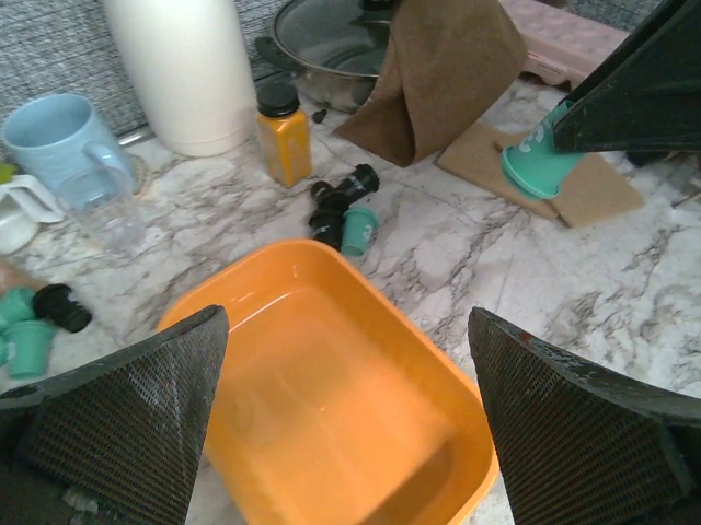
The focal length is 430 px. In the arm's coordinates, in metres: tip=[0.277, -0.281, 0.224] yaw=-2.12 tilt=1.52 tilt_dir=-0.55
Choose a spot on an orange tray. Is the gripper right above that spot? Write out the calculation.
Orange tray: pixel (346, 423)
Spot straight below the gripper: (342, 457)
Offset right in the picture ≈ 0.003 m
Offset up in the picture ≈ 0.025 m
Picture right, in the arm's axes = (cos(yaw), sin(yaw)) = (cos(-2.12), sin(-2.12)) = (-0.522, -0.853)
Picture up, in the arm's axes = (-sin(yaw), cos(yaw)) = (0.853, -0.522)
Move = offset right * picture right + offset up * picture up = 0.003 * (-0.522, -0.853) + 0.025 * (0.853, -0.522) = (0.020, -0.016) m
Target = tip + move = (0.277, -0.281) + (0.020, -0.016) = (0.297, -0.297) m
Distance to move = sqrt(0.020^2 + (-0.016)^2) = 0.026 m
Lined up (within 0.02 m)? 0.026 >= 0.02, so no
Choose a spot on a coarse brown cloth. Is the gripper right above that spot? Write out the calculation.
Coarse brown cloth: pixel (456, 51)
Spot straight below the gripper: (342, 457)
Offset right in the picture ≈ 0.126 m
Offset up in the picture ≈ 0.410 m
Picture right, in the arm's axes = (cos(yaw), sin(yaw)) = (cos(-2.12), sin(-2.12)) = (-0.522, -0.853)
Picture up, in the arm's axes = (-sin(yaw), cos(yaw)) = (0.853, -0.522)
Move = offset right * picture right + offset up * picture up = 0.126 * (-0.522, -0.853) + 0.410 * (0.853, -0.522) = (0.284, -0.321) m
Target = tip + move = (0.277, -0.281) + (0.284, -0.321) = (0.561, -0.602) m
Distance to move = sqrt(0.284^2 + (-0.321)^2) = 0.429 m
Lined up (within 0.02 m)? 0.429 >= 0.02, so no
